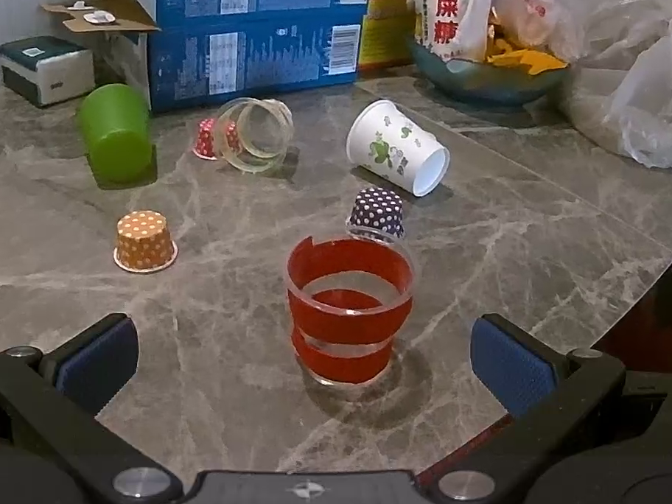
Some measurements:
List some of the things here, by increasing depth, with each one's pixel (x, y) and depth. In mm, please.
1. clear cup with red stripes: [349, 297], 292 mm
2. orange polka dot cup: [145, 243], 374 mm
3. black polka dot cup: [376, 213], 419 mm
4. green cup: [113, 119], 471 mm
5. white paper cup: [382, 139], 489 mm
6. clear plastic cup: [264, 127], 529 mm
7. red polka dot cup: [204, 148], 538 mm
8. blue bowl: [469, 82], 675 mm

